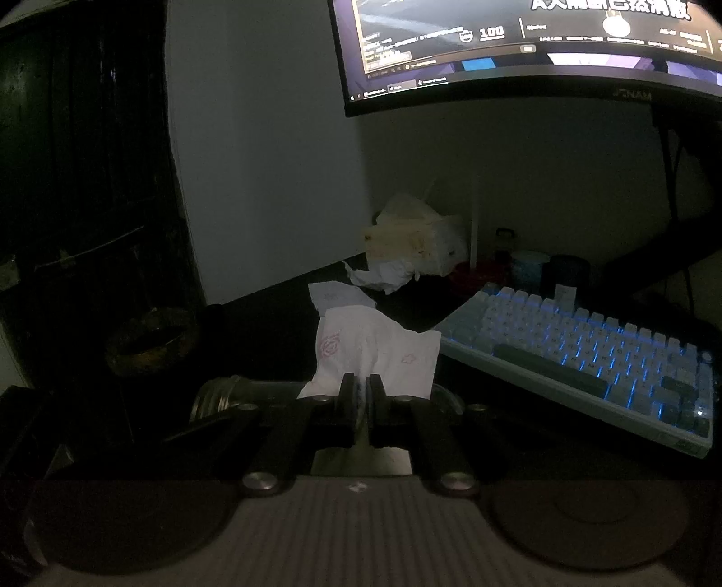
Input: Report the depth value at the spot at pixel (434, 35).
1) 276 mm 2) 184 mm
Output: 1) 276 mm
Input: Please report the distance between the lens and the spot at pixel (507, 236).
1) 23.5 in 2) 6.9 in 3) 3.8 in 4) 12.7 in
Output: 1) 23.5 in
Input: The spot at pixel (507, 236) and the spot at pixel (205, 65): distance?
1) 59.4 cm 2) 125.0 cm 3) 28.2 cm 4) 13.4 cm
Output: 2) 125.0 cm
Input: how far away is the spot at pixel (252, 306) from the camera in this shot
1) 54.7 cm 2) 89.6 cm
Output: 1) 54.7 cm
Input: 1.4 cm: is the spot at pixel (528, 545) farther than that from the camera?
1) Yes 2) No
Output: 1) Yes
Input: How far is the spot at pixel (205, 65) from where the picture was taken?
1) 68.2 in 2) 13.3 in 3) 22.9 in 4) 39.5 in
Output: 4) 39.5 in
